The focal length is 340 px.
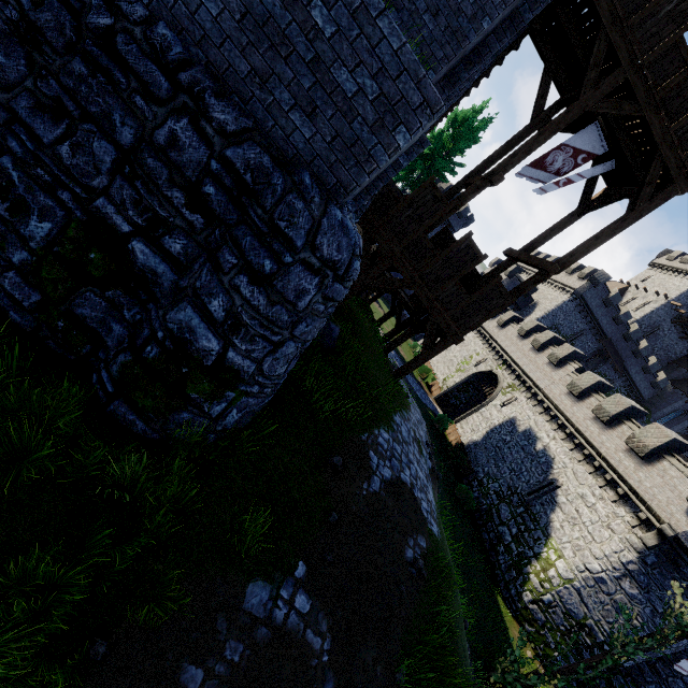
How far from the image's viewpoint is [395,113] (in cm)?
460

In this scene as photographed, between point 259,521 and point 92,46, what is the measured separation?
6827mm

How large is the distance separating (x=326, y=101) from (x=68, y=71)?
10.7 ft

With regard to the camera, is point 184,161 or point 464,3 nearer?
point 184,161

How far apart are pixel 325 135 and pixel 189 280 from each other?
2763mm

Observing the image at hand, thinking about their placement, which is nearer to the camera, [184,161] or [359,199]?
[184,161]

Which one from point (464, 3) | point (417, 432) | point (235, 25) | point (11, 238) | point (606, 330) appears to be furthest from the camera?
point (606, 330)

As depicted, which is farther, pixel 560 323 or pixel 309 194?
pixel 560 323

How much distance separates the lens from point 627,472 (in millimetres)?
18141

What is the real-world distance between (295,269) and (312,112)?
2.10 metres

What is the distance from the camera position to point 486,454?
25.9 m

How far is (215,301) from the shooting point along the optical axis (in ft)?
15.8

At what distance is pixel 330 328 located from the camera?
31.2 ft

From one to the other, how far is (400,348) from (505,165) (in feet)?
91.1

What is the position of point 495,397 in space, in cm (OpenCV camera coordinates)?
(1306, 460, 2973)

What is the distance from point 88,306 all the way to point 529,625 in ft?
75.5

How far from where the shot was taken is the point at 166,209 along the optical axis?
4805mm

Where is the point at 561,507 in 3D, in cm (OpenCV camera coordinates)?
(1232, 928, 1947)

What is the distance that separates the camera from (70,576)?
372cm

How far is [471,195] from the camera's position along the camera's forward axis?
10898 mm

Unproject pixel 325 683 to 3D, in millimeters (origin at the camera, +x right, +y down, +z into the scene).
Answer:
(-279, 5038, 5109)

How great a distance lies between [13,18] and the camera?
4203 mm

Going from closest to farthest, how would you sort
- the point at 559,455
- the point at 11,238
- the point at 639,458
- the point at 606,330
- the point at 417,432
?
the point at 11,238, the point at 417,432, the point at 639,458, the point at 559,455, the point at 606,330
